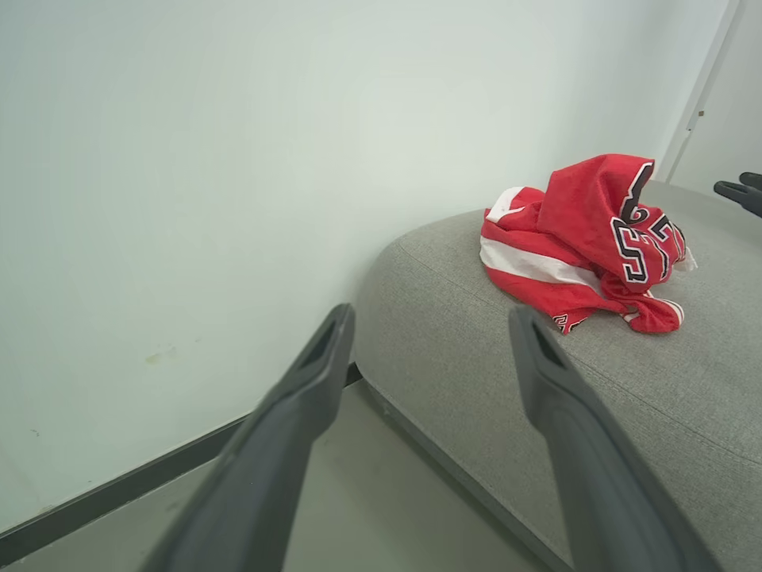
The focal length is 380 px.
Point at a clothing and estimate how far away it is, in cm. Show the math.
Location: (579, 247)
Edge pixels: (506, 292), (677, 227)
Span in the image = sqrt((677 - 506)^2 + (292 - 227)^2) = 183 px
True span: about 18.6 cm
Depth = focal length * true span / span in the image = 380 * 18.6 / 183 = 38.6 cm
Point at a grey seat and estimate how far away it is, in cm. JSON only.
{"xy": [706, 388], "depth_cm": 35.5}
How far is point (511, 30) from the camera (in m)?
0.571
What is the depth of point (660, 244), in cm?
38.3
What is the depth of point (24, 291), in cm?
30.9
